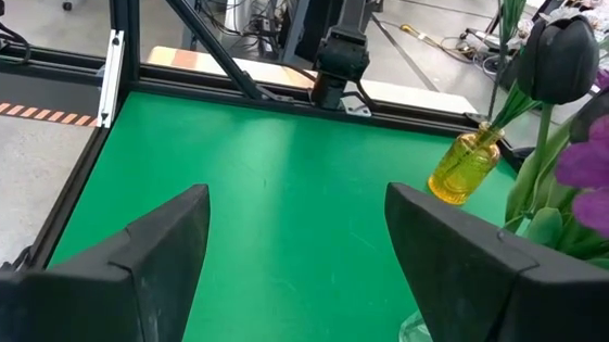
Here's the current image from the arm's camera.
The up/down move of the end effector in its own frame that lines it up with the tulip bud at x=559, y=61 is 33 millimeters up.
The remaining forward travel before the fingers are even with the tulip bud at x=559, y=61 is 84 millimeters.
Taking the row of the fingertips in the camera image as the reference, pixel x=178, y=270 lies below it.
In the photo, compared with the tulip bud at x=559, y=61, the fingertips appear lower.
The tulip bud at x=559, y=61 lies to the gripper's right.
